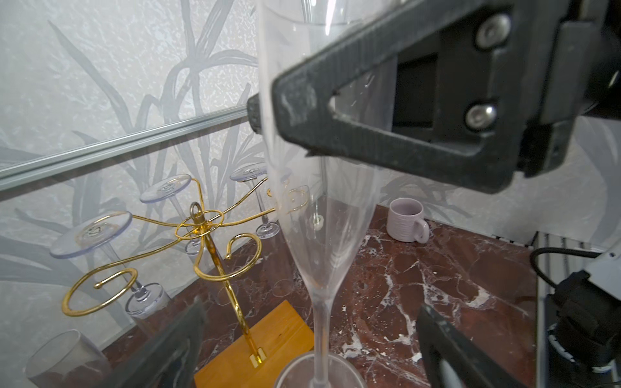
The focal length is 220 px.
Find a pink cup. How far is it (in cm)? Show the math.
Position in the image: (406, 227)
Edge pixels: (407, 242), (410, 198)
Span in the image = √((410 − 407)² + (242 − 198)²) = 44 px
Physical span ≈ 12.4 cm
Distance = focal length × physical span / span in the image = 220 × 12.4 / 44 = 62.0 cm
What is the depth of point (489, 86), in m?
0.063
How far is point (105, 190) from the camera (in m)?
0.480
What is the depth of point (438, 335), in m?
0.078
